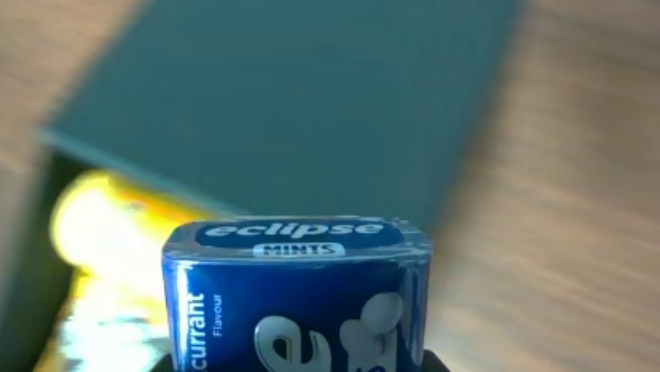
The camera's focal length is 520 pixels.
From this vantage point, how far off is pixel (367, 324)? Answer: approximately 6.9 centimeters
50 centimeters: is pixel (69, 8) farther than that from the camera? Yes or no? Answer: no
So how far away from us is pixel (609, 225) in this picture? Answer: approximately 26.5 centimeters
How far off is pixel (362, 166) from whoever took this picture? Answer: approximately 23.6 centimeters
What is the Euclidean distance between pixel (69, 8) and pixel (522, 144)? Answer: approximately 31.2 centimeters
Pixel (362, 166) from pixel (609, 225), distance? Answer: approximately 12.9 centimeters
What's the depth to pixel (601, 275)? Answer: approximately 26.4 centimeters
